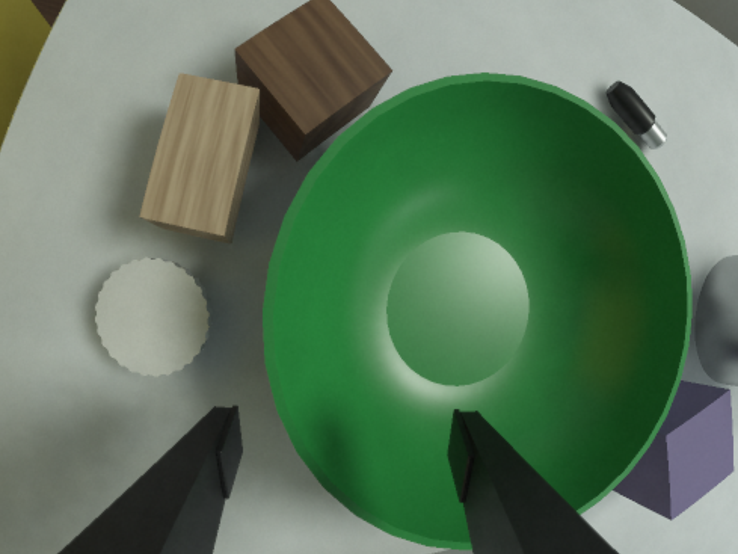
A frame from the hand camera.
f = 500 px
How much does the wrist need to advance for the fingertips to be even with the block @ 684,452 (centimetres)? 2.7 cm forward.
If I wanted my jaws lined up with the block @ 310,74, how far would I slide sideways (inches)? Something like 0.5 in left.
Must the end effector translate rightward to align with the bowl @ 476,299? yes
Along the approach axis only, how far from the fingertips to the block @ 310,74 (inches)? That'd be 2.3 in.
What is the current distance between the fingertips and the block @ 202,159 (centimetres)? Close to 9.5 cm.
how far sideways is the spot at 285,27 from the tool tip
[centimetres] Approximately 2.1 cm left.
